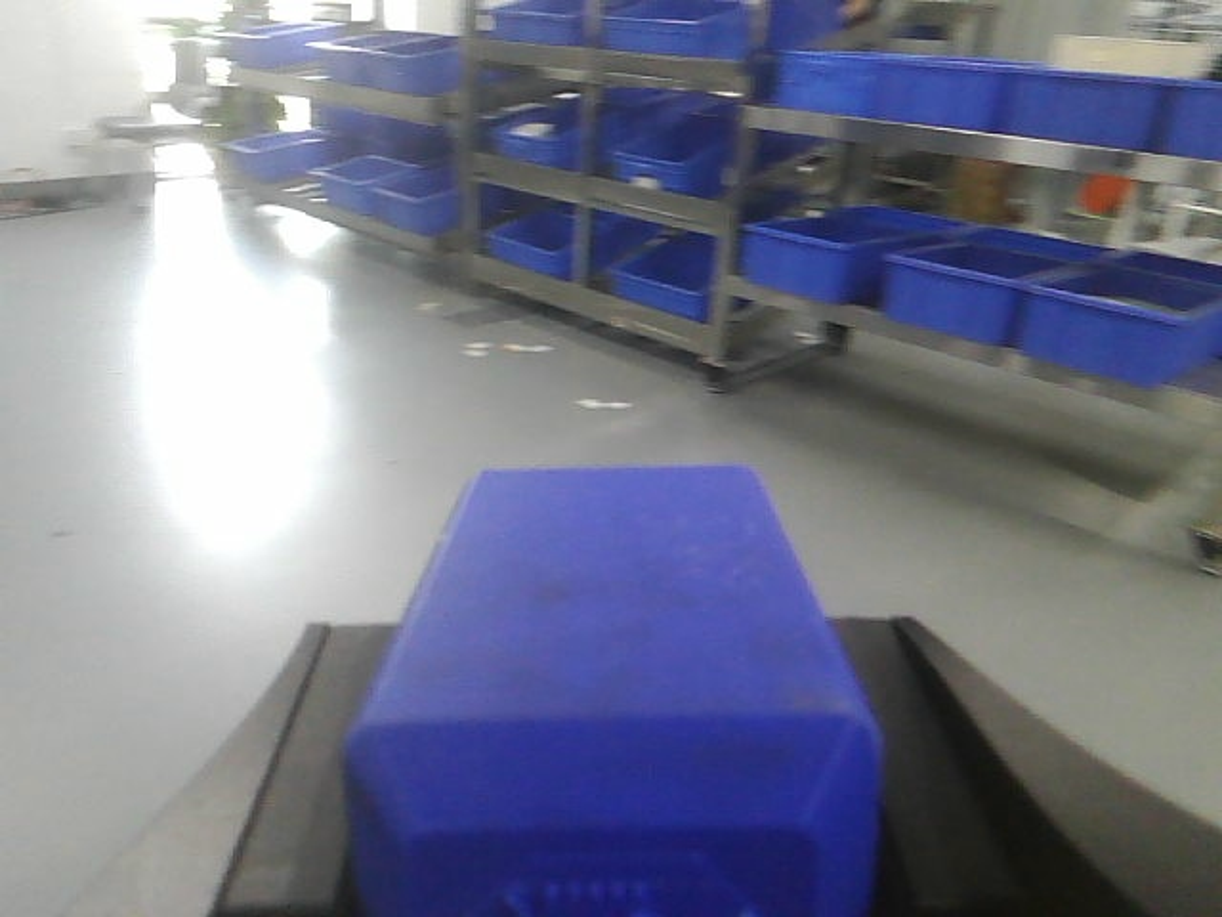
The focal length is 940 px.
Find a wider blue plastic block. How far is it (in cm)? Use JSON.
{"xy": [617, 725], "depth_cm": 7.6}
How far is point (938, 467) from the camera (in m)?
2.455
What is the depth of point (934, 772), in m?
0.090
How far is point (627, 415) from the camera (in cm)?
264.8
